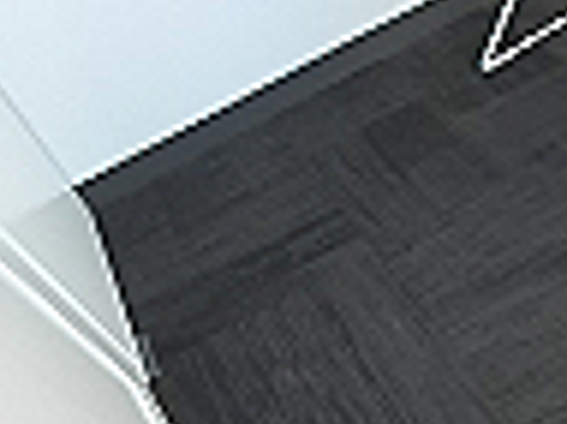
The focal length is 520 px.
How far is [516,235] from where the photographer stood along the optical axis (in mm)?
1107

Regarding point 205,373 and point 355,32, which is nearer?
point 205,373

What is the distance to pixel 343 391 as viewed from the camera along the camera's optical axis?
3.211 ft

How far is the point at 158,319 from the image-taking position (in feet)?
3.74

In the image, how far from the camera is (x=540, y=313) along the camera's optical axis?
3.308ft

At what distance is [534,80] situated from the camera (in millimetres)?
1352

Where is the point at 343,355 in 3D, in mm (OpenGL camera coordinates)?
(112, -276, -1019)

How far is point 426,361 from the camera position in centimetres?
98.8

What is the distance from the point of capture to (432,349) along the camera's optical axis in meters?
1.00

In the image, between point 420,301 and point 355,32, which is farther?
point 355,32

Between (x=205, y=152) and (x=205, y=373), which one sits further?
(x=205, y=152)

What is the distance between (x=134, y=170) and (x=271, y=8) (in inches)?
20.72

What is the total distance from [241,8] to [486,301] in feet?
2.66

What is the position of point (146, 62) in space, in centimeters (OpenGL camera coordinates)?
(-31.2, 33.9, -116.0)

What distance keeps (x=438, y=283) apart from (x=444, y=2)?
2.745 ft

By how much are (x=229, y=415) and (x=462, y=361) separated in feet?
1.44

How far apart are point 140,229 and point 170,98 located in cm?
34.2

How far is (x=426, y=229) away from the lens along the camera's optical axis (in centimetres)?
115.3

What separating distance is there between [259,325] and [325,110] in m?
0.64

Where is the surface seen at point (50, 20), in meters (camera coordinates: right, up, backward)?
(-0.464, 0.382, -0.998)

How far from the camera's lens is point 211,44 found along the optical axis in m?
1.22
